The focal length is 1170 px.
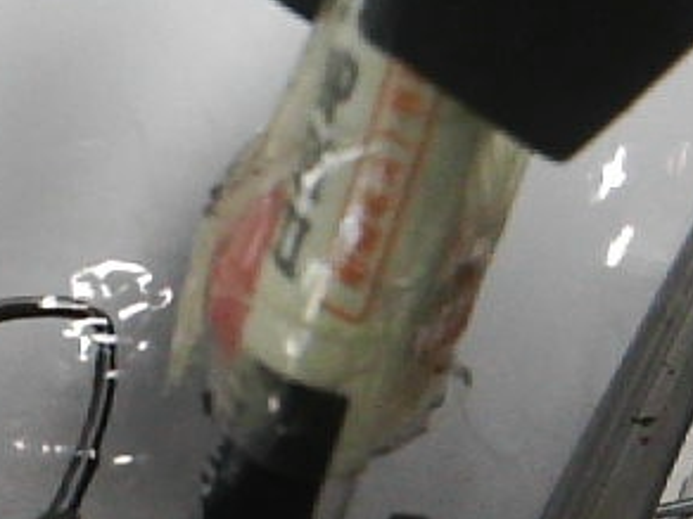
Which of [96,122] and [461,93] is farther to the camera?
[96,122]

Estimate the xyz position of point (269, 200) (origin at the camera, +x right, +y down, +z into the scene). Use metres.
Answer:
(-0.007, -0.005, 0.106)

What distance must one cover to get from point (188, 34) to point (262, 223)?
120 mm

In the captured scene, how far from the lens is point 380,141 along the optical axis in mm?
100

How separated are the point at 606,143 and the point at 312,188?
208 mm

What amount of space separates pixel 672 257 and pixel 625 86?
214 mm

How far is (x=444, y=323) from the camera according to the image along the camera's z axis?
11.3 centimetres

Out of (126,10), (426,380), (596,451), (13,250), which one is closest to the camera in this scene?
(426,380)

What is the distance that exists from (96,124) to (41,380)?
48 millimetres

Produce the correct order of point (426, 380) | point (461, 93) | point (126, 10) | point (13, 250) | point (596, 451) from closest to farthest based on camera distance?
point (461, 93) → point (426, 380) → point (13, 250) → point (126, 10) → point (596, 451)

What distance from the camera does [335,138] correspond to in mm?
102

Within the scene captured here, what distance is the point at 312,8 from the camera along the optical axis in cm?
11.0

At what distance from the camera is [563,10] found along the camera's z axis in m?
0.089

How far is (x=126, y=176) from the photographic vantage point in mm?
197

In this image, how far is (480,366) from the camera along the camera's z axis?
0.776ft

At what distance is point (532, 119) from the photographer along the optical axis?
9.4 cm

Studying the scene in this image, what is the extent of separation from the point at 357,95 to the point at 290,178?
0.010m

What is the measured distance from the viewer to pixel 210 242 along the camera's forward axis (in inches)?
4.54

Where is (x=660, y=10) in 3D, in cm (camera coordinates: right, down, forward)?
(2.3, -1.8, 8.8)

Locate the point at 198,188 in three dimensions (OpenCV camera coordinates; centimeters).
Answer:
(-2.6, -1.3, 20.6)

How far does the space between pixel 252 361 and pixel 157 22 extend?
0.398 feet

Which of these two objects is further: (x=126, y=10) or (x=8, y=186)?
(x=126, y=10)

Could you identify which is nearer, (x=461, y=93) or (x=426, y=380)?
(x=461, y=93)
